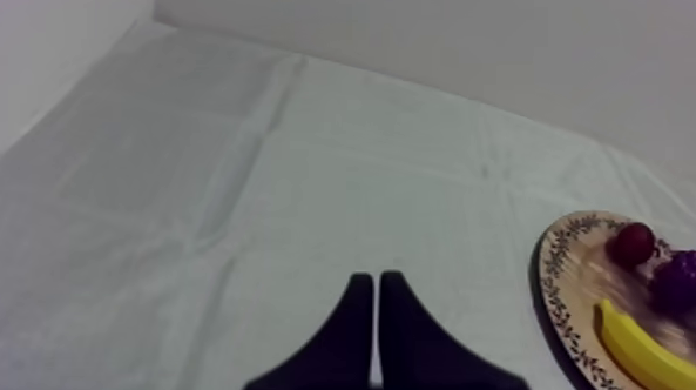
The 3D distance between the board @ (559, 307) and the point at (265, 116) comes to 374 millimetres.
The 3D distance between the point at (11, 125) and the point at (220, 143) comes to 238 millimetres.
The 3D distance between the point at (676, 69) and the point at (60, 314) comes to 895 millimetres.
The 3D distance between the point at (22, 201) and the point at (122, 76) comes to 235 millimetres.
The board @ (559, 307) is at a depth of 379 millimetres.
